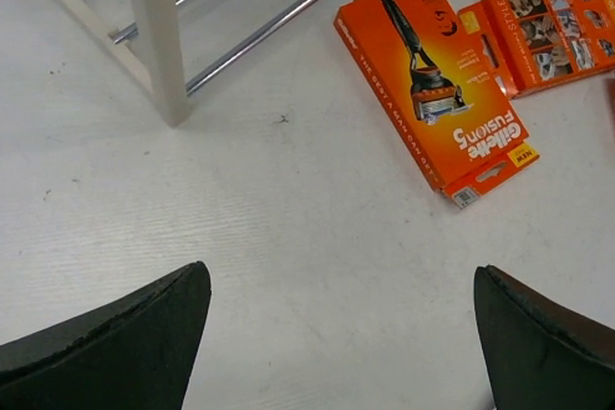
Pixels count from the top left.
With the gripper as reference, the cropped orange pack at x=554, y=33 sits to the right.
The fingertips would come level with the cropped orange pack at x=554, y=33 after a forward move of thirty-five centimetres.
